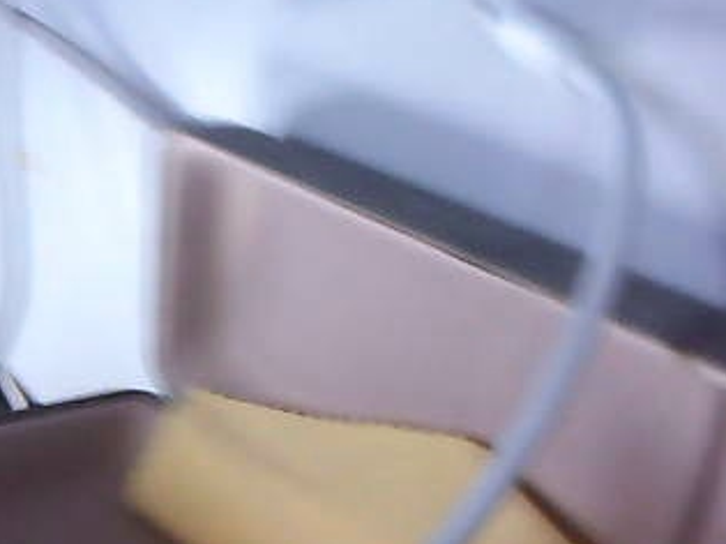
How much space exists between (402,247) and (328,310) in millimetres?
30

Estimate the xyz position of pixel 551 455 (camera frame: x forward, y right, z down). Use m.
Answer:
(0.189, 0.033, 0.031)

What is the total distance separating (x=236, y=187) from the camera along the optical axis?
23.9 centimetres

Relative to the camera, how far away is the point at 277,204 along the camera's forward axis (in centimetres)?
22.9

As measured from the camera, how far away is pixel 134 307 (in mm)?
291

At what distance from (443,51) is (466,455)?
7.5 centimetres

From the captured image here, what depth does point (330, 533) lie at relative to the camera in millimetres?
200

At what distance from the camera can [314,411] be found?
0.24 meters

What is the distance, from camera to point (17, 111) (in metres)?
0.32

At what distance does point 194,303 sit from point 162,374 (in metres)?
0.02

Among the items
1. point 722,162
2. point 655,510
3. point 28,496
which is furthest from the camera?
point 28,496

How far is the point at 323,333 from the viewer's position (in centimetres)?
22.8

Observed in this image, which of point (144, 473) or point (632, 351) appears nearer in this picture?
point (632, 351)

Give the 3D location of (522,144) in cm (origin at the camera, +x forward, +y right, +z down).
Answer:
(17.6, 2.7, -2.1)

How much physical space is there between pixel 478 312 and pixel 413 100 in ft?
0.13

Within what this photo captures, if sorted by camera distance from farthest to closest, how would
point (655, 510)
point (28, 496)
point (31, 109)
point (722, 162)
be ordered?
point (31, 109) → point (28, 496) → point (655, 510) → point (722, 162)

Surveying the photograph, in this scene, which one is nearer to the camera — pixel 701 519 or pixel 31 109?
pixel 701 519

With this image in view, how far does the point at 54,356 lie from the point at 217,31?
5.99 inches

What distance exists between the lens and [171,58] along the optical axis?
247 mm

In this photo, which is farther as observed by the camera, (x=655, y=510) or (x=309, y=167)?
(x=309, y=167)

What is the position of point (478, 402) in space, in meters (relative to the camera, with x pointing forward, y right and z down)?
(0.199, 0.021, 0.024)

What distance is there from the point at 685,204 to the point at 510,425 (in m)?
0.06

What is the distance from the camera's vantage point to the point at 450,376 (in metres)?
0.20
